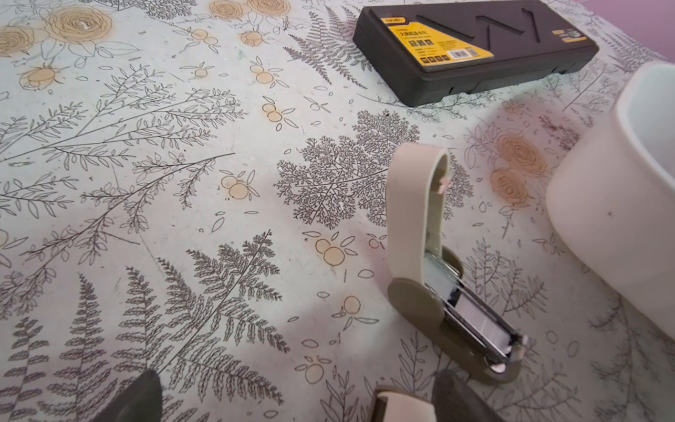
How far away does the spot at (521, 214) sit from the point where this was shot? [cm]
about 22.4 centimetres

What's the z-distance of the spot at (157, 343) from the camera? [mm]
about 121 millimetres

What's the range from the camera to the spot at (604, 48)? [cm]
about 42.6 centimetres

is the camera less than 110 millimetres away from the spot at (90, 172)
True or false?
false

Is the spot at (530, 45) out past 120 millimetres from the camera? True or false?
true

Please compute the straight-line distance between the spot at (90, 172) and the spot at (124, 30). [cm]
about 11.9 centimetres

